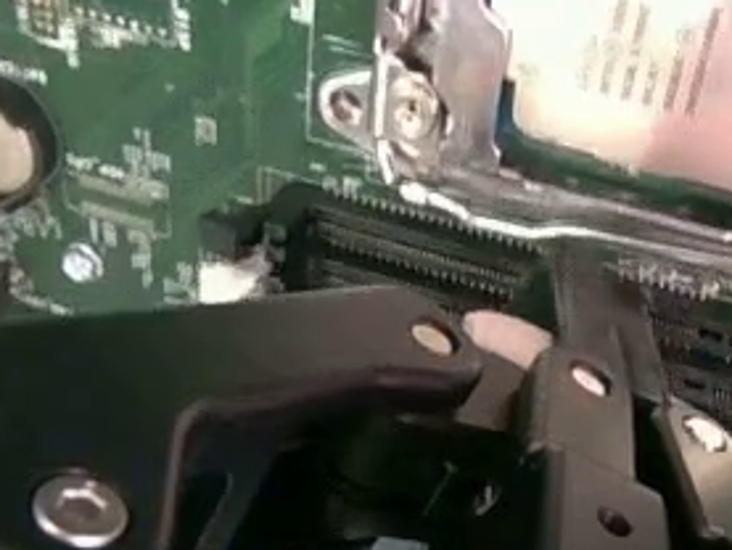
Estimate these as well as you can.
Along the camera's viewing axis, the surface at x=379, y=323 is 0.110 m out.
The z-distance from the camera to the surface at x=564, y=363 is 0.118 m.
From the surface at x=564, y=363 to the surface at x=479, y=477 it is 0.017 m.
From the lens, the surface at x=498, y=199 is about 0.166 m away.
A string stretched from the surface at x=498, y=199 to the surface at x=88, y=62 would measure 0.075 m.
